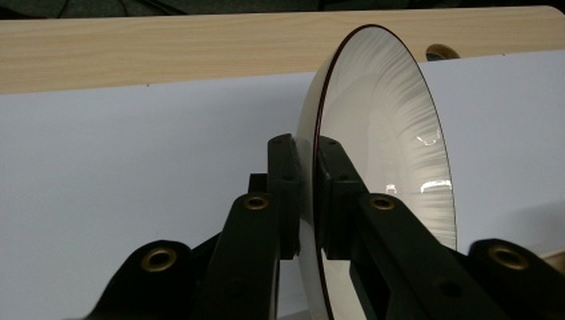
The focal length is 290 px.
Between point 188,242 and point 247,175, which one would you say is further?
point 247,175

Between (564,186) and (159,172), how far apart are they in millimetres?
392

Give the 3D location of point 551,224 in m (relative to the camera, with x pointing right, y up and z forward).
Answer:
(0.256, -0.061, 0.274)

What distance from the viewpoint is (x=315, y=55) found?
13.09 inches

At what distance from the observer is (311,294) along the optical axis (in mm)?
89

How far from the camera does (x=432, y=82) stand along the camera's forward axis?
313mm

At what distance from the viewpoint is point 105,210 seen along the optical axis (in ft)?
0.703

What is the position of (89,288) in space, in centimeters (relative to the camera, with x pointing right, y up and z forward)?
(-13.1, -8.7, 19.4)

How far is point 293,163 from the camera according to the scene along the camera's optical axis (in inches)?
3.73

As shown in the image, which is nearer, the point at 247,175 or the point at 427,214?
the point at 427,214

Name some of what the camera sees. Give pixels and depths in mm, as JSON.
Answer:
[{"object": "plate", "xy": [387, 140], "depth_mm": 192}]

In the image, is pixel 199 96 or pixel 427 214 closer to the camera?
pixel 427 214

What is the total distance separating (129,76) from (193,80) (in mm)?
60

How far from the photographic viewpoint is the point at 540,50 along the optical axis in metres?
0.407

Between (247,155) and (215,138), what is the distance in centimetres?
3.2

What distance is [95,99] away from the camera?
9.69 inches

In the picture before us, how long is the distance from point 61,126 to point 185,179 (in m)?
0.109

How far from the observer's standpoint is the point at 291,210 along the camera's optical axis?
0.279 ft
